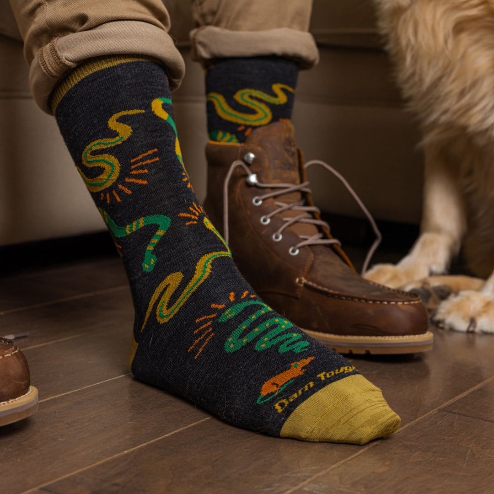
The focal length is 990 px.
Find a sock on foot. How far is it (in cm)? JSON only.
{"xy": [197, 272], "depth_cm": 85.4}
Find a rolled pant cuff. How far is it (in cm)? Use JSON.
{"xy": [97, 47], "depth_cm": 82.8}
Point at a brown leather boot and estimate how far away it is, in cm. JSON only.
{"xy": [303, 250], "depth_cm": 100.6}
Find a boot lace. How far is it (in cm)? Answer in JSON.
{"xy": [298, 208], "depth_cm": 103.4}
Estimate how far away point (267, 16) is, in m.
1.026
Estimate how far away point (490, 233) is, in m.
1.295
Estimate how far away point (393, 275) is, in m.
1.235
